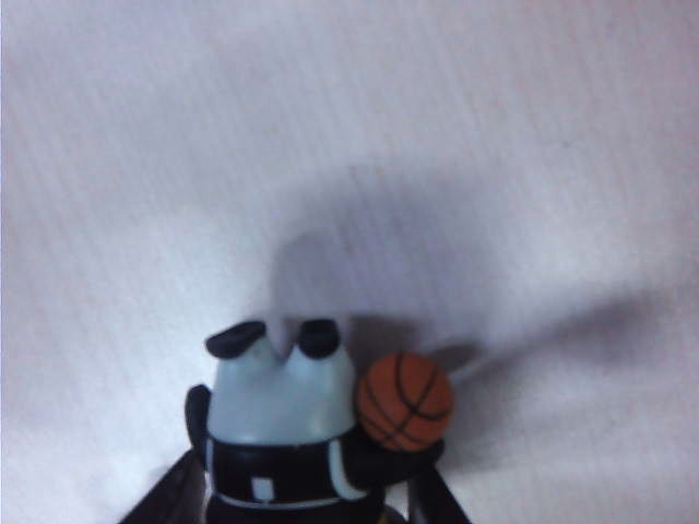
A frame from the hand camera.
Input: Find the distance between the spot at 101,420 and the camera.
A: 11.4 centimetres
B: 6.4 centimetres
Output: A
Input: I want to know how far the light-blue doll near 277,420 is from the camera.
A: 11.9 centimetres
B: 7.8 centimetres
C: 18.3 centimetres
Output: B
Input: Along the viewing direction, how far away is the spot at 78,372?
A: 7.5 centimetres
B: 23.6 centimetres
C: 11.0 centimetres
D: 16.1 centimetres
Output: C
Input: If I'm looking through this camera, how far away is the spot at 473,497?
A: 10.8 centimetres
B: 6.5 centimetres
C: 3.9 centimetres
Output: A
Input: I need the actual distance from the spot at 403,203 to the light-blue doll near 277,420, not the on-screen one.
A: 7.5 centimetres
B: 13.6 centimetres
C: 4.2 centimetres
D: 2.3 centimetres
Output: C
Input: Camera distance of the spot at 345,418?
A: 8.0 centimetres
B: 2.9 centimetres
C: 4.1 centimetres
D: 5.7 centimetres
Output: A
